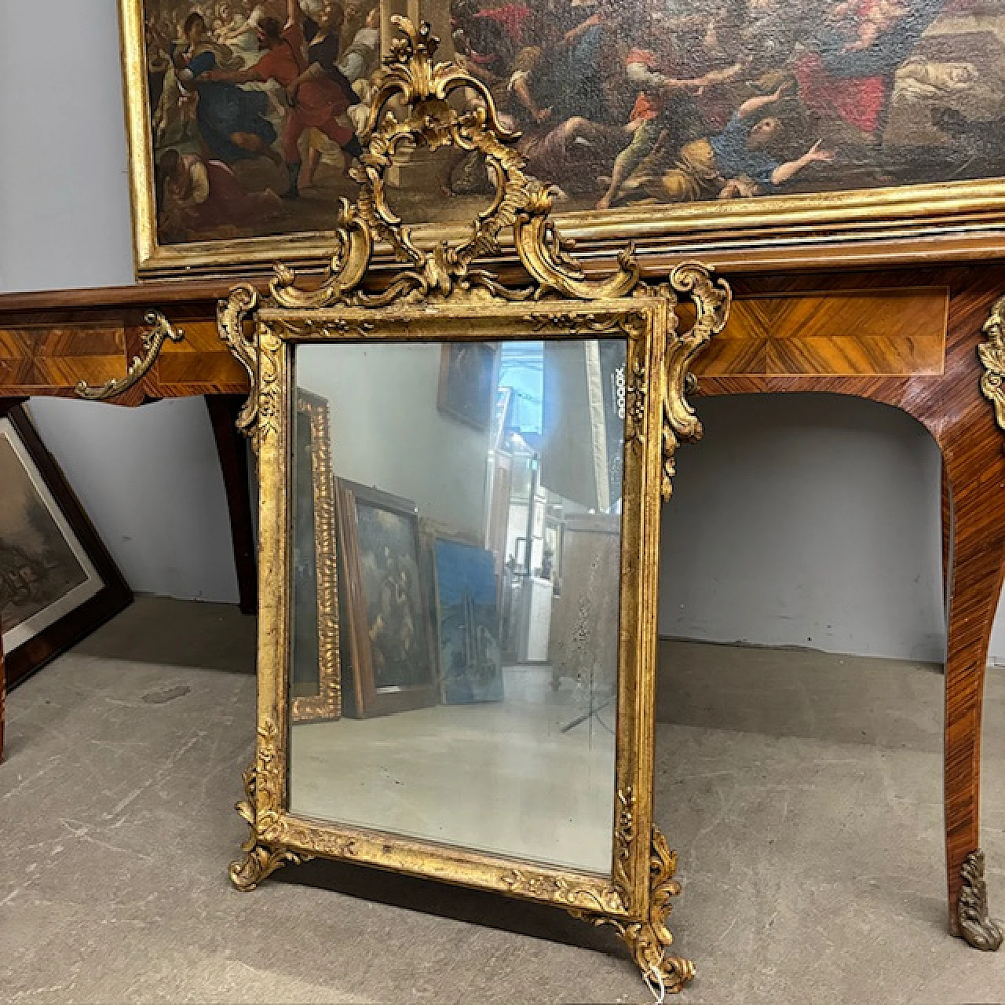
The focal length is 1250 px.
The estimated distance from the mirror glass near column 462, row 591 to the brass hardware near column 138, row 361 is 0.57 meters.
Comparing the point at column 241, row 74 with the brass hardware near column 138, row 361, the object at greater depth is the point at column 241, row 74.
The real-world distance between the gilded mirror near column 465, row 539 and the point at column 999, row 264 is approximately 0.68 meters.
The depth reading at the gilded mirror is 1.52 meters.
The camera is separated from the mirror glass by 1.53 meters.
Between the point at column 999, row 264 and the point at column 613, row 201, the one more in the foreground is the point at column 999, row 264.
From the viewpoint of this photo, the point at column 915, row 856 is 1.64 meters away.
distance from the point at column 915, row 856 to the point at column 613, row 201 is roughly 1.08 meters
